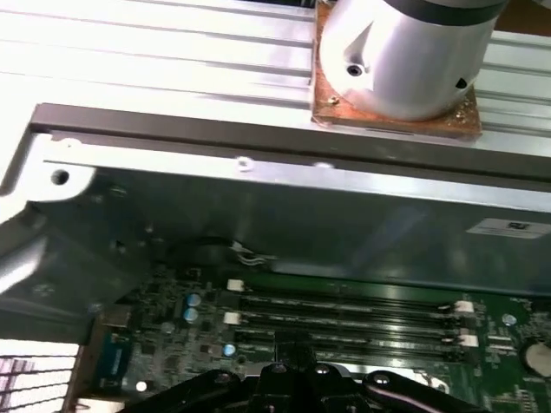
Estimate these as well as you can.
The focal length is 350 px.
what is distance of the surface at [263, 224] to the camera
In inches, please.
6.5 in
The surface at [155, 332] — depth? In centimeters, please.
21.7 cm
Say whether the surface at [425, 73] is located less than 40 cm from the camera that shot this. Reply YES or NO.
YES
